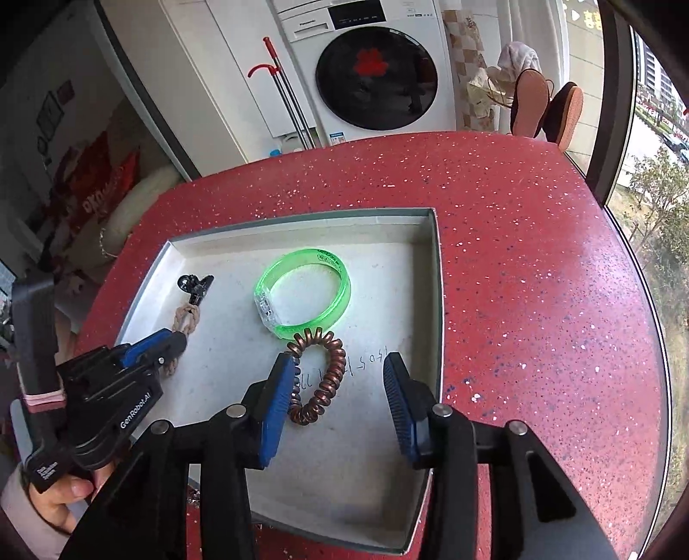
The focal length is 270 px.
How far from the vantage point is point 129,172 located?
1002mm

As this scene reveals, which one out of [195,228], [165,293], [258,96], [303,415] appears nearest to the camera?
[303,415]

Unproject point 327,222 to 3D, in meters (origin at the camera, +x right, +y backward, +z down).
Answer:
(-0.008, -0.209, -0.058)

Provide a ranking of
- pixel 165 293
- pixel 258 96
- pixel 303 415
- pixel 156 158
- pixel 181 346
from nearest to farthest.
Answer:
pixel 303 415 < pixel 181 346 < pixel 165 293 < pixel 258 96 < pixel 156 158

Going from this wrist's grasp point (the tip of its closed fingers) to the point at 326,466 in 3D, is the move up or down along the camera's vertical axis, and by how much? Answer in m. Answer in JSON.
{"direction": "down", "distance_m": 0.066}

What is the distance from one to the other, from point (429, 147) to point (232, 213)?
26.8cm

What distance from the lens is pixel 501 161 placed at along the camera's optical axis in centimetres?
23.8

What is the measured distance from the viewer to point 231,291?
23.2 cm

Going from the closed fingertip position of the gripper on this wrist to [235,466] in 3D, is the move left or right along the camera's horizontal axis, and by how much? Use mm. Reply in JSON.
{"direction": "left", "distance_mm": 28}

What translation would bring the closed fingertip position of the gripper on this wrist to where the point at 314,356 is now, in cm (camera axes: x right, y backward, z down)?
(-1.7, -4.4, 0.5)

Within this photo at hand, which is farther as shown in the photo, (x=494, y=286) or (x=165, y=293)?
(x=165, y=293)

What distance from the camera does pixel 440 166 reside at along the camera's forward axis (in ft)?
0.842

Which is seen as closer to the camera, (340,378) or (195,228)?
(340,378)

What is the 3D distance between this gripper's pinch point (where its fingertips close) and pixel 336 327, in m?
0.055

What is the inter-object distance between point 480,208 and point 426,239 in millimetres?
73

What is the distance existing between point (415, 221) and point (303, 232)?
94 millimetres

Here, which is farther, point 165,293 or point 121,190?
point 121,190

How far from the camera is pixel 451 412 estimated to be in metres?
0.074

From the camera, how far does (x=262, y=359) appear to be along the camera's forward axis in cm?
18.5

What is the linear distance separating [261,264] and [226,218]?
130 millimetres

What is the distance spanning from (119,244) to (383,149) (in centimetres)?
108.2

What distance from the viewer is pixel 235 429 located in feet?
0.229

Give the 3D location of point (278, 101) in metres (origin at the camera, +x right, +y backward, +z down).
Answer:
(-0.269, -0.953, -0.884)

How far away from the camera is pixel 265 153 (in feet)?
3.642

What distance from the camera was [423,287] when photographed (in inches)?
7.09

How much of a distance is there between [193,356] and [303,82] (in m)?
1.148

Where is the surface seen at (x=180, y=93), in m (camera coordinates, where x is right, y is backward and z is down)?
(-0.591, -0.645, -0.755)
